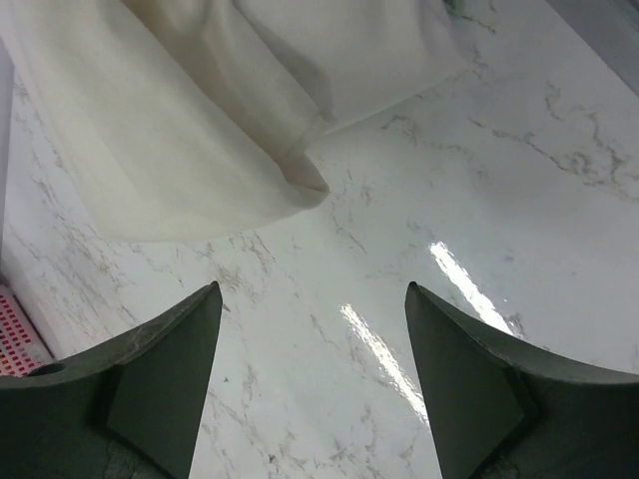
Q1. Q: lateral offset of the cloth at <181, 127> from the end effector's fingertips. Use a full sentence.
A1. The side-to-side move that centers the gripper on the cloth at <181, 127> is 0.046 meters to the left.

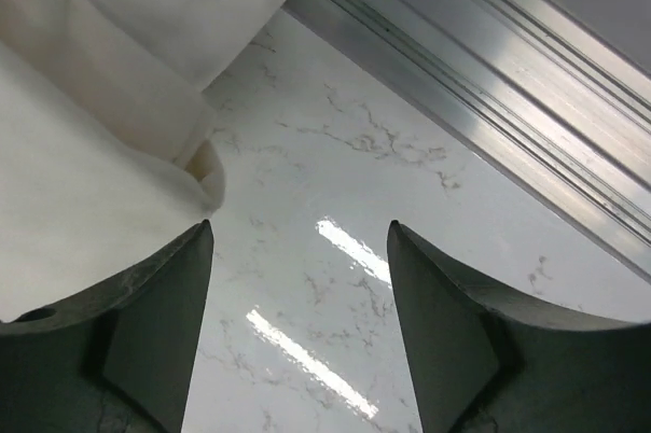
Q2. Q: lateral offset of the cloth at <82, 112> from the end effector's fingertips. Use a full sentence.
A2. The side-to-side move that centers the gripper on the cloth at <82, 112> is 0.063 meters to the left.

